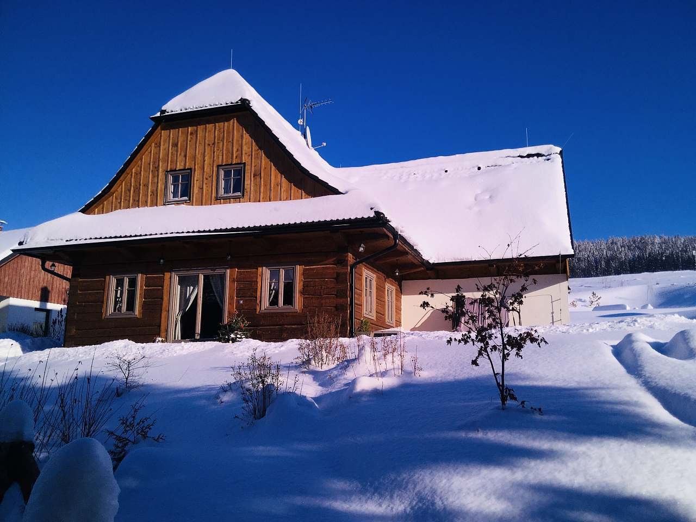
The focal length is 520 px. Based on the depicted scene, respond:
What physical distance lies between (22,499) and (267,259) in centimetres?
1090

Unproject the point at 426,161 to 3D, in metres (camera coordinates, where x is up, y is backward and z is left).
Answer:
(3.98, -20.67, -3.13)

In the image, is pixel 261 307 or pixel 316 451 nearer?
pixel 316 451

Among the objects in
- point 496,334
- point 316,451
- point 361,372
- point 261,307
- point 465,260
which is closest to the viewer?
point 316,451

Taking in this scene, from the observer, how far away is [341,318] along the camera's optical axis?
1191 cm

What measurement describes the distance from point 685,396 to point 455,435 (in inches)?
77.7

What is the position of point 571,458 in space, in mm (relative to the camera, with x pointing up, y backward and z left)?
(-1368, -3590, -1549)

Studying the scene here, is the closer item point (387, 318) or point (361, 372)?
point (361, 372)

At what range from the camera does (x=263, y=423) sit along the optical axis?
207 inches

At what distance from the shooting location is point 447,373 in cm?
632

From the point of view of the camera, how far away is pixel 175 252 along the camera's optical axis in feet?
44.1

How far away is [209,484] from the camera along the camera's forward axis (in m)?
3.87

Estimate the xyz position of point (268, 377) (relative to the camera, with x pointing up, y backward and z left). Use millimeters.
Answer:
(-1482, -6590, 1005)

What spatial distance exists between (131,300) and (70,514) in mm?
13105

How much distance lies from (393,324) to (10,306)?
2217 centimetres

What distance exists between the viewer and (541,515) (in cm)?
304

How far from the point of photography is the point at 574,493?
319 cm

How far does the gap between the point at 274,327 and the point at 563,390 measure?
27.0ft

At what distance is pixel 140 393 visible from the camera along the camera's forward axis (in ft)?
23.2

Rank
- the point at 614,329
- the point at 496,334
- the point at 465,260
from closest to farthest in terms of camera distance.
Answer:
the point at 614,329 → the point at 496,334 → the point at 465,260

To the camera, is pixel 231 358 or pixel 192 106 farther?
pixel 192 106

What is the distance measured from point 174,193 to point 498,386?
12.0 metres

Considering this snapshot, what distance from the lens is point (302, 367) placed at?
7.84 m
